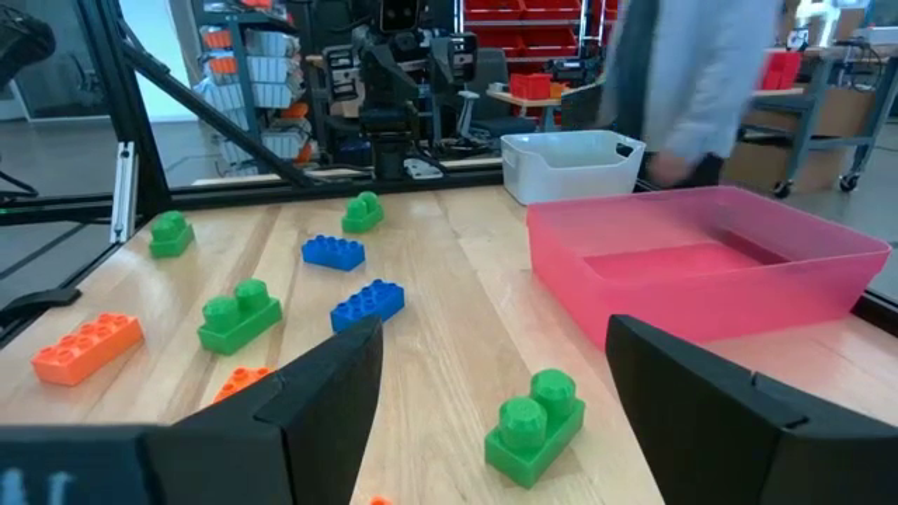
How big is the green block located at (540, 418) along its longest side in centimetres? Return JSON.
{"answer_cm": 6.4}
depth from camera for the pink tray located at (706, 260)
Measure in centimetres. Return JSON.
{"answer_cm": 47.9}
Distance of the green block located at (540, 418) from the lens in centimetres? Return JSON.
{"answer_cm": 23.9}
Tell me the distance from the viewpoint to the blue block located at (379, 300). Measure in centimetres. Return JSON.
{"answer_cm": 38.6}
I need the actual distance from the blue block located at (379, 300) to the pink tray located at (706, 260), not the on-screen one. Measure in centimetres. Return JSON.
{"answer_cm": 34.5}
